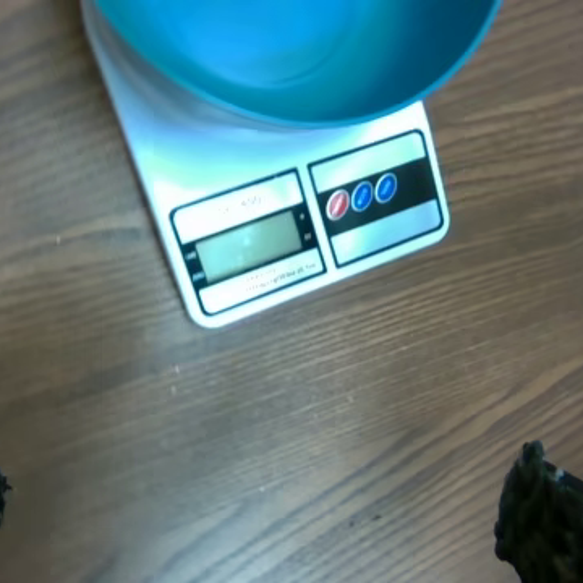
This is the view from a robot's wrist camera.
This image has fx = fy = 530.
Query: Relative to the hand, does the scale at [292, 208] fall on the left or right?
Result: right
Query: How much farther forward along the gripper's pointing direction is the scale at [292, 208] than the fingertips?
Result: 7.3 inches
